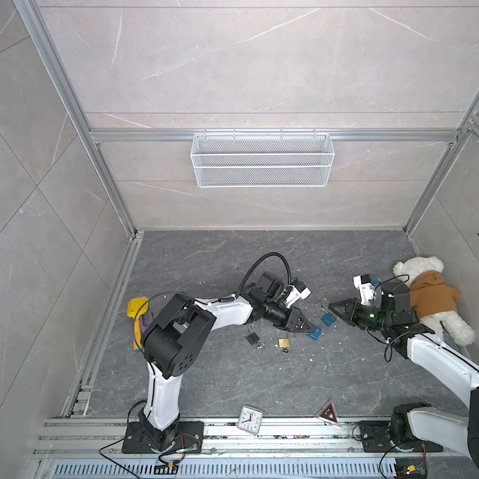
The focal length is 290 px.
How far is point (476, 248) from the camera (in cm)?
91.5
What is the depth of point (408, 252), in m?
1.165
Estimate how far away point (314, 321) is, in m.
0.962
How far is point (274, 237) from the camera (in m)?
1.209
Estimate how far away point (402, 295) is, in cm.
67.2
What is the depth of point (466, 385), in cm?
47.1
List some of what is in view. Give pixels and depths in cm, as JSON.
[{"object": "brass yellow padlock", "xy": [284, 343], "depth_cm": 91.1}, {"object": "black padlock with key", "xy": [253, 339], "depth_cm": 91.7}]
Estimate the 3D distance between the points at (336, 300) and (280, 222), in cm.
41.6
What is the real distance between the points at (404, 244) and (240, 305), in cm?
84.7
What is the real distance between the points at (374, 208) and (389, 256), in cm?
20.6
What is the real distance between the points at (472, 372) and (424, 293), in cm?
51.8
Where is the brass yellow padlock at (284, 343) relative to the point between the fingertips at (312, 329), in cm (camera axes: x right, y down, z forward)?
-7.8, 5.7, 6.3
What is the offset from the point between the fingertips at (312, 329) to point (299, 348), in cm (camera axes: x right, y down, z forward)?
-2.9, 7.2, 5.9
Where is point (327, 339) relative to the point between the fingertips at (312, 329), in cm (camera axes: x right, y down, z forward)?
6.4, 5.0, 8.1
